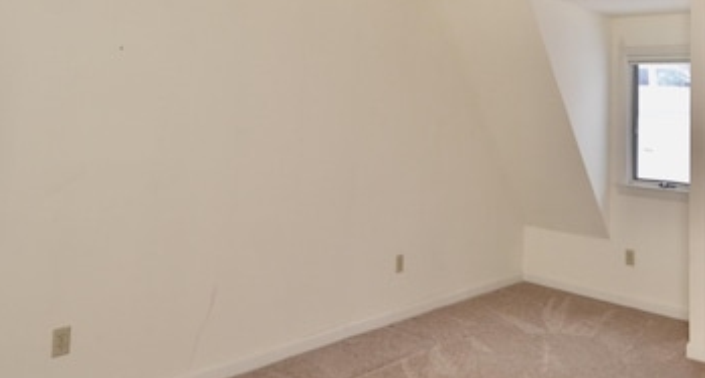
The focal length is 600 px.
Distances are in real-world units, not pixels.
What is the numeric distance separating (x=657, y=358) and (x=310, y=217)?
6.70 ft

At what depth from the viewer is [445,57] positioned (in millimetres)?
3878

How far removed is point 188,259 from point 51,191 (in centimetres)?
66

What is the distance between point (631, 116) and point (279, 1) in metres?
2.58

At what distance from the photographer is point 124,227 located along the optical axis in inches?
104

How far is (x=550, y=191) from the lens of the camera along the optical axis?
168 inches

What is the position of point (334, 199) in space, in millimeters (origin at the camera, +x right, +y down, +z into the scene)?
(-89, 50, 3416)

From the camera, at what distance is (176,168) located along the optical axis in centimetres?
276

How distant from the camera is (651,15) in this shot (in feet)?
12.5

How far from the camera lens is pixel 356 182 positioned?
11.5ft

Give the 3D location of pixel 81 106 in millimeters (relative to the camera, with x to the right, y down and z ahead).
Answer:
(-1051, -333, 2479)

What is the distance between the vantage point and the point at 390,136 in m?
3.67

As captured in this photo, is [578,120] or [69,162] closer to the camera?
[69,162]

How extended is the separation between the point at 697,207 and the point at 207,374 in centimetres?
267

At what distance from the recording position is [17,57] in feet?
7.61

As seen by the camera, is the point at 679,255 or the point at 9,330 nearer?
the point at 9,330

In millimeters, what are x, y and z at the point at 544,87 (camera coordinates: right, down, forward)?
(1207, -633, 3629)

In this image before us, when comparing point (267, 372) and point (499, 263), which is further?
point (499, 263)

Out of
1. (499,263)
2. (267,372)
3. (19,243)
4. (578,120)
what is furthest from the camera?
(499,263)

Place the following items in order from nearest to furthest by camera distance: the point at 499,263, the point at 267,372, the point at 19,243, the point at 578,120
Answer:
the point at 19,243 → the point at 267,372 → the point at 578,120 → the point at 499,263

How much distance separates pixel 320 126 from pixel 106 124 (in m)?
1.11

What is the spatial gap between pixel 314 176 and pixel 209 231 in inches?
25.8

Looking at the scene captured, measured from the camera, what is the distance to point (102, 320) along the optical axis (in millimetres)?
2638
